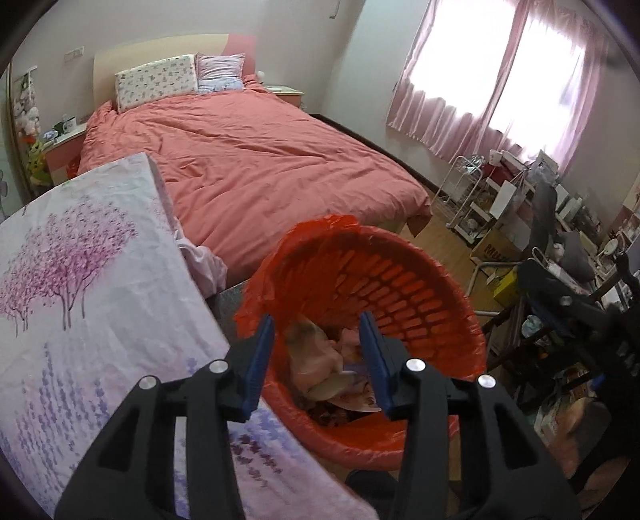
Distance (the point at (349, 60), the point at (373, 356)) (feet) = 10.1
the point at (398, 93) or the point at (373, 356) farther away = point at (398, 93)
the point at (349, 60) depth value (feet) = 6.8
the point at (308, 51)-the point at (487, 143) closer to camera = point at (487, 143)
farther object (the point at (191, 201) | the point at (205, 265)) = point at (191, 201)
